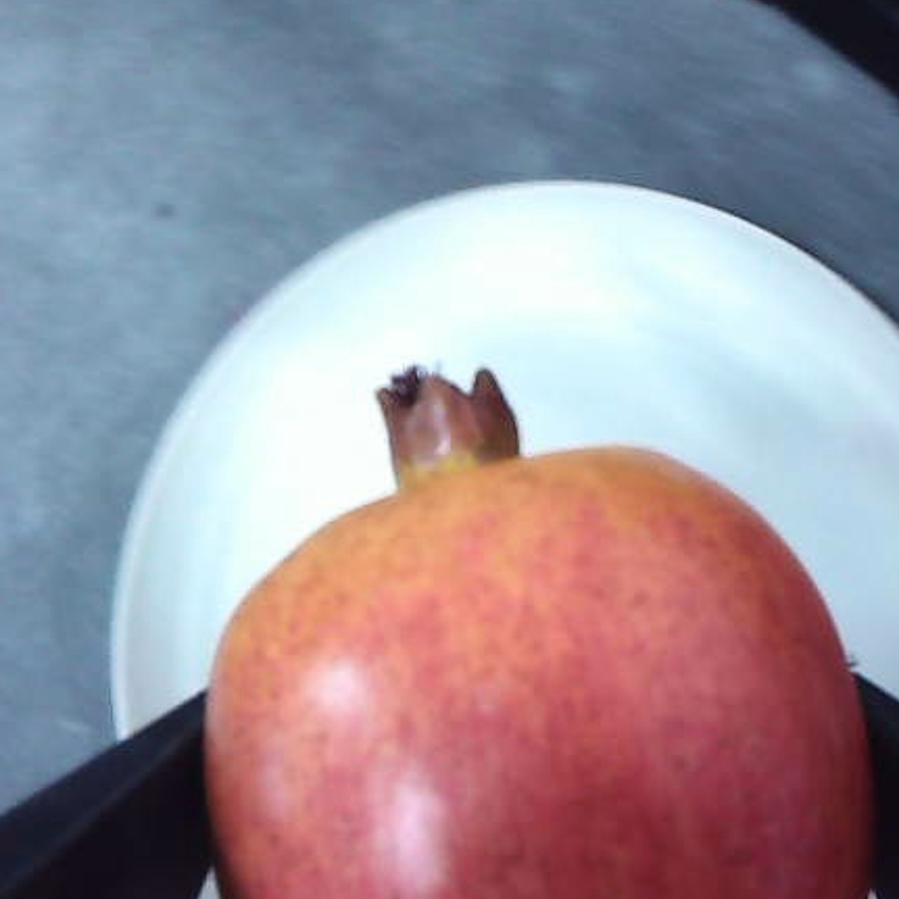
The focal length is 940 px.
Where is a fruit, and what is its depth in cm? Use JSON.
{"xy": [539, 729], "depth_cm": 8.1}
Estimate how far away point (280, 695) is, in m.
0.088
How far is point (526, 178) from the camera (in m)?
0.251
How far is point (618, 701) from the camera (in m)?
0.082
